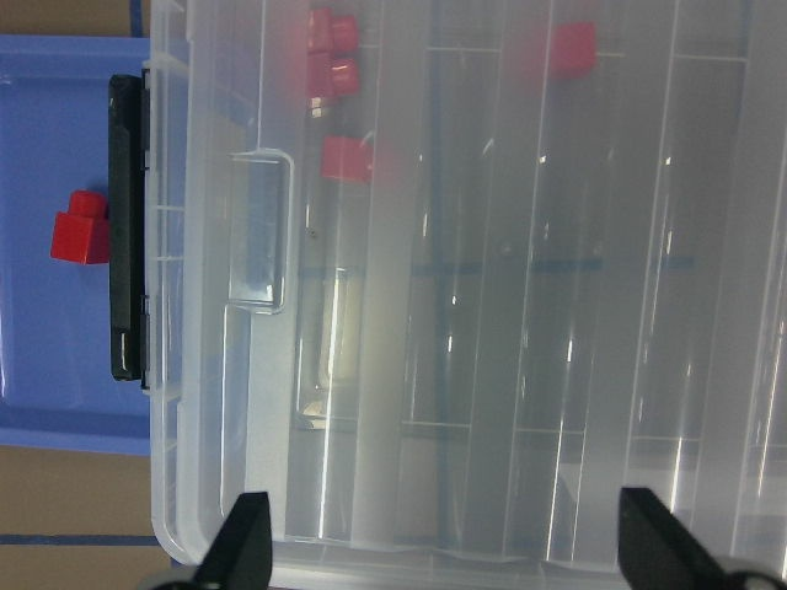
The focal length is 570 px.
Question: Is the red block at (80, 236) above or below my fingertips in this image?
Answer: above

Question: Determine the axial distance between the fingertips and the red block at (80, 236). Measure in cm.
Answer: 29.6

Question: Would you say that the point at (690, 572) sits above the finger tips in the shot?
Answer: no

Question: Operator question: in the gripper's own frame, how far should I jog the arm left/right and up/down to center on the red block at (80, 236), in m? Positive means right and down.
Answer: -0.264, -0.072

